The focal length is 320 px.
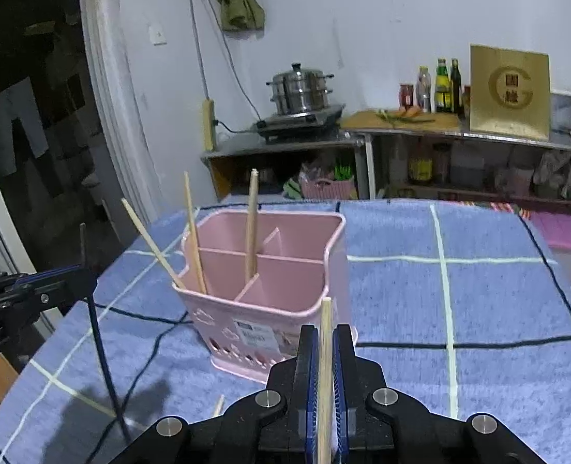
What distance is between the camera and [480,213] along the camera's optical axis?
472 millimetres

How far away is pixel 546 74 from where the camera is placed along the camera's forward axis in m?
0.68

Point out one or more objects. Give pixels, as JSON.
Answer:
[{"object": "pale chopstick", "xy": [324, 400]}]

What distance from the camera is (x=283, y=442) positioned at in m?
0.06

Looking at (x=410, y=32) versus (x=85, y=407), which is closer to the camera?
(x=85, y=407)

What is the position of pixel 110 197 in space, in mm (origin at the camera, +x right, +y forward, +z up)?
(-1136, 1836, 239)

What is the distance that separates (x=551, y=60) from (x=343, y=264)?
1.54m

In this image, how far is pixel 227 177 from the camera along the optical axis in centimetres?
153.3

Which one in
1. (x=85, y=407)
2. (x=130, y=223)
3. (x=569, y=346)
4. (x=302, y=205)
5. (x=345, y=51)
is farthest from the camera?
(x=130, y=223)

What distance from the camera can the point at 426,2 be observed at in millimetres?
1067

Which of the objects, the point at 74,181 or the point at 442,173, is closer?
the point at 442,173

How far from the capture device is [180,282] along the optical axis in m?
0.29

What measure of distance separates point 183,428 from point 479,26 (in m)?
1.62

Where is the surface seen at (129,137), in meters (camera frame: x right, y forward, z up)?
(-0.625, 1.120, 0.380)

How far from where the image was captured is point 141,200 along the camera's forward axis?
4.093 feet

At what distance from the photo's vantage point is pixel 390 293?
0.37m

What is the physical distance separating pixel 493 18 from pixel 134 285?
5.368 ft

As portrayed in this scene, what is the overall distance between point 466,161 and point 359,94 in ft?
1.99
